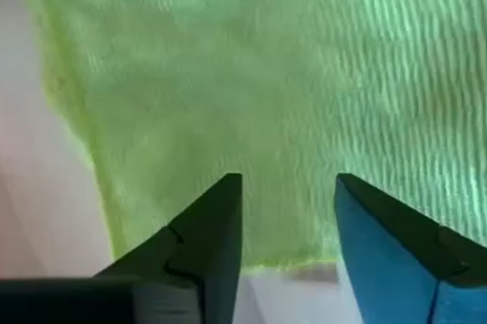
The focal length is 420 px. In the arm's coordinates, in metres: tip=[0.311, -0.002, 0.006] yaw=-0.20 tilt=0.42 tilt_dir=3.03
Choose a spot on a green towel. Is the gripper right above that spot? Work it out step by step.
Green towel: pixel (303, 34)
Spot straight below the gripper: (318, 160)
Offset right in the image ~ -0.006 m
Offset up in the image ~ 0.039 m
Image right, in the arm's axes = (cos(yaw), sin(yaw)) = (cos(-0.20), sin(-0.20)) = (0.980, -0.199)
Image up, in the arm's axes = (-sin(yaw), cos(yaw)) = (0.199, 0.980)
Move = offset right * image right + offset up * image up = -0.006 * (0.980, -0.199) + 0.039 * (0.199, 0.980) = (0.002, 0.039) m
Goal = tip + move = (0.311, -0.002) + (0.002, 0.039) = (0.313, 0.037) m
Length of the move = sqrt(0.002**2 + 0.039**2) = 0.039 m
Lined up (within 0.02 m)? 0.039 >= 0.02, so no
